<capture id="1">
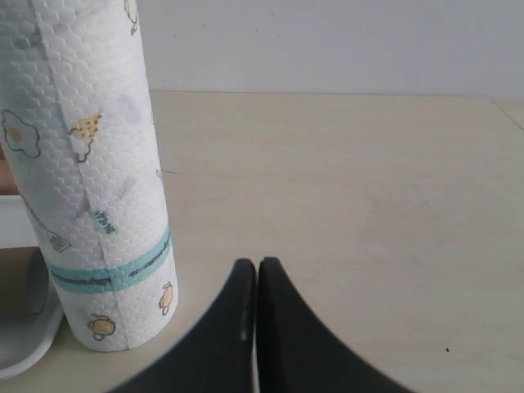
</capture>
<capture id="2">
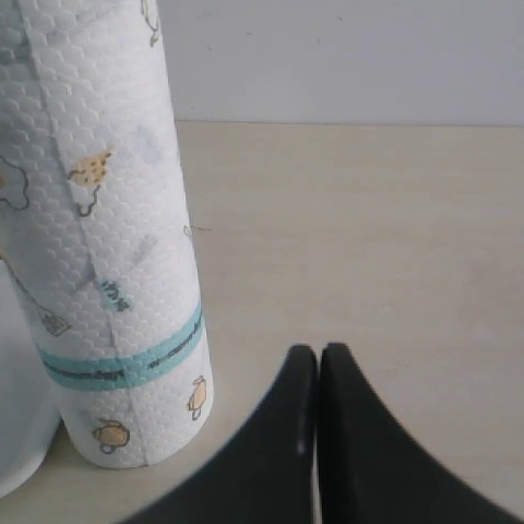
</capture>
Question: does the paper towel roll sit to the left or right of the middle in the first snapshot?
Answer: left

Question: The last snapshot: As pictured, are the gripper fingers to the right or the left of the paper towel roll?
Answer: right

